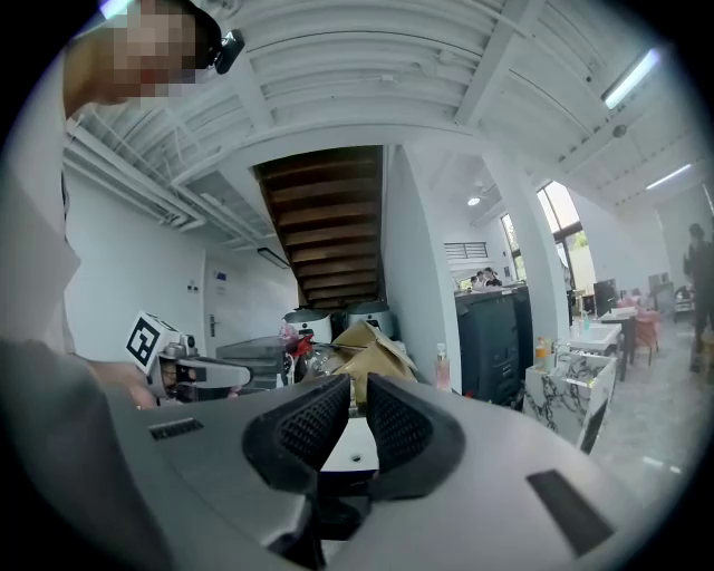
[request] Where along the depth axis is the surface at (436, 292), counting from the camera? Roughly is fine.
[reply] roughly 108cm
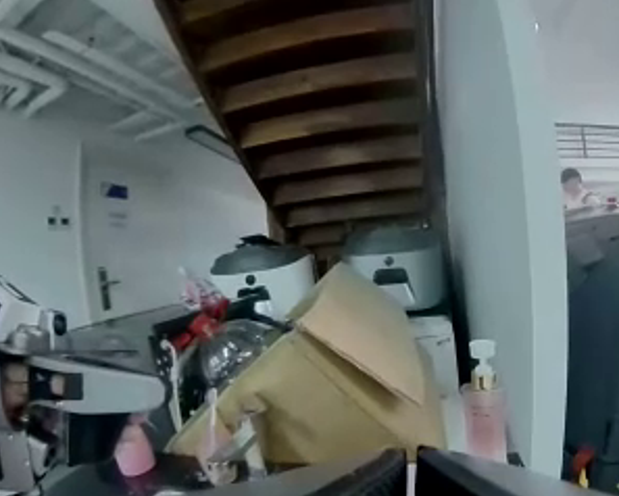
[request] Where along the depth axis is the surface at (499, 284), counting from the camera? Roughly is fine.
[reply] roughly 91cm
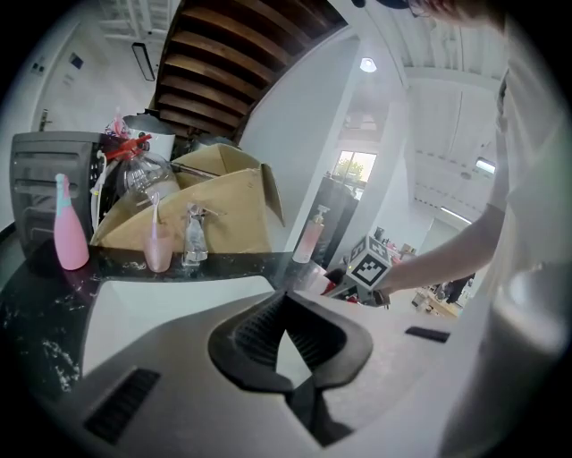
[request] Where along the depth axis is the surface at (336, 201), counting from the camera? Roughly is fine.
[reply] roughly 122cm
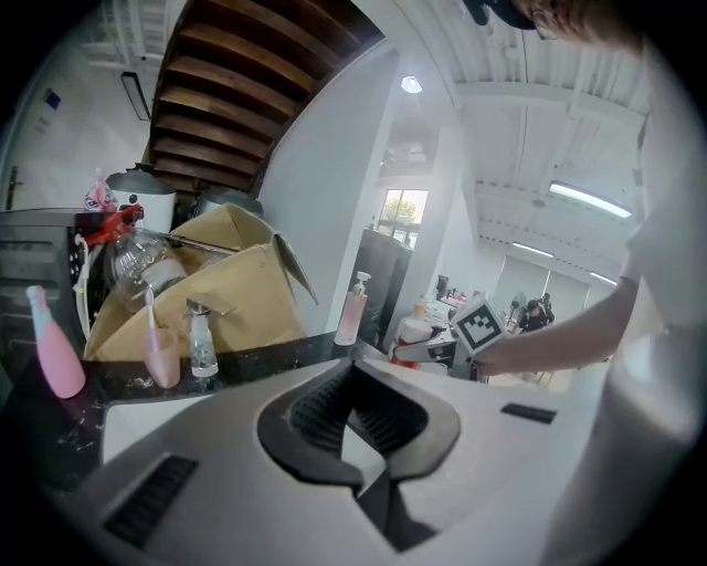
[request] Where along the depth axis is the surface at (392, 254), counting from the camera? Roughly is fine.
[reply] roughly 136cm
